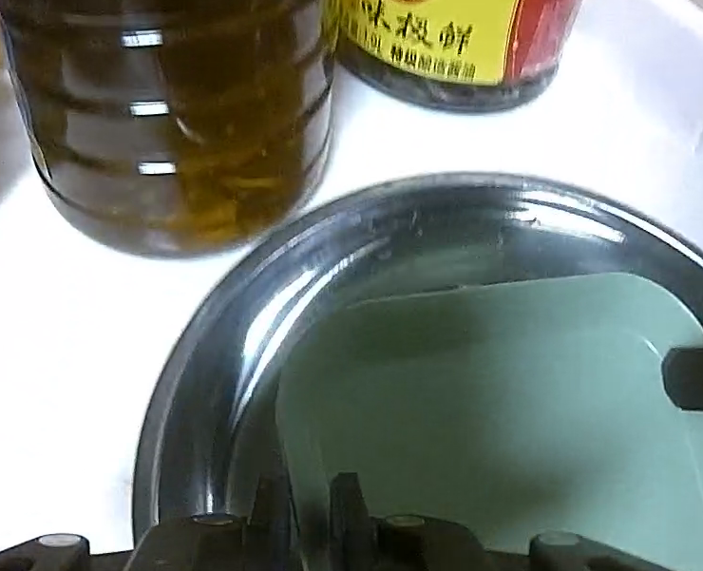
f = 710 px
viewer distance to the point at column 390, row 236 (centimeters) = 20.7
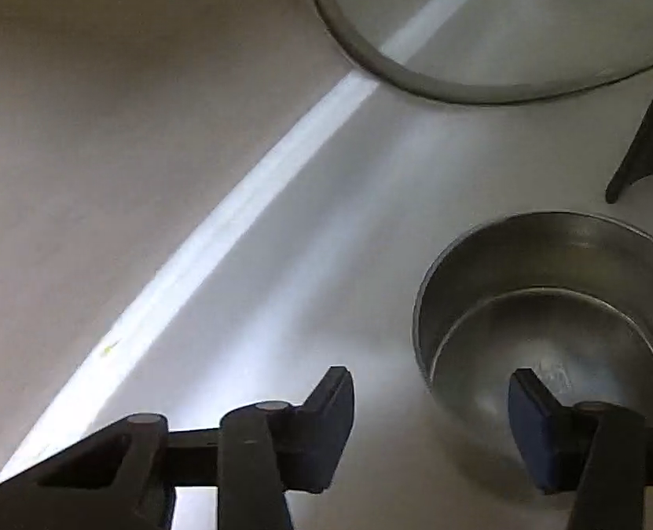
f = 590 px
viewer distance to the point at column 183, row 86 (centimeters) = 18.8
